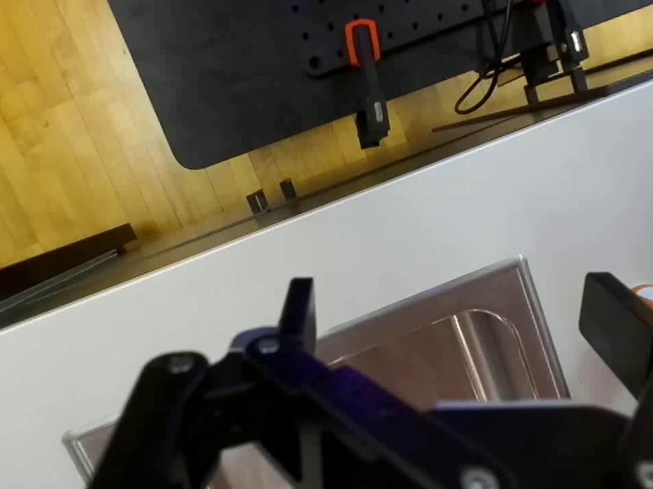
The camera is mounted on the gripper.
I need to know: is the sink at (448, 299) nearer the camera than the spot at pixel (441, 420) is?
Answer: No.
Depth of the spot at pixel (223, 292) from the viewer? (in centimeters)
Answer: Maybe 46.6 cm.
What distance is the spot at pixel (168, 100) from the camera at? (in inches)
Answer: 18.7 in or so.
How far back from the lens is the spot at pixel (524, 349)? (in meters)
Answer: Depth: 0.471 m.
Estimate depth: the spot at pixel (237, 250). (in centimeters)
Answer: That's 46.1 cm.
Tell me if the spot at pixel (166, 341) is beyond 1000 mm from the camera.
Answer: No.
